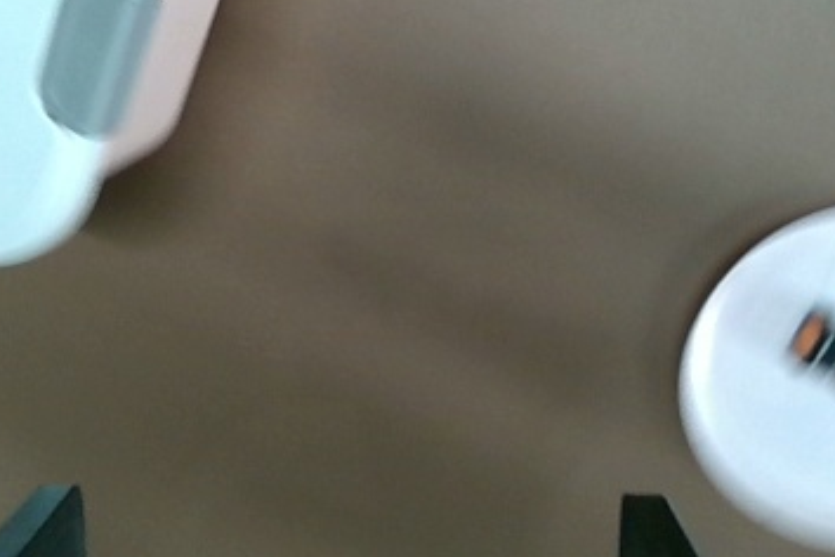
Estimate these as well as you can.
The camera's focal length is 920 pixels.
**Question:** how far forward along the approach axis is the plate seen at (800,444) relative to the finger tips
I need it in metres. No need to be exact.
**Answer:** 0.32

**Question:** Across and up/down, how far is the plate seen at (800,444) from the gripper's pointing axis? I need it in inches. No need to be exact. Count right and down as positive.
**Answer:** (+9, +5)

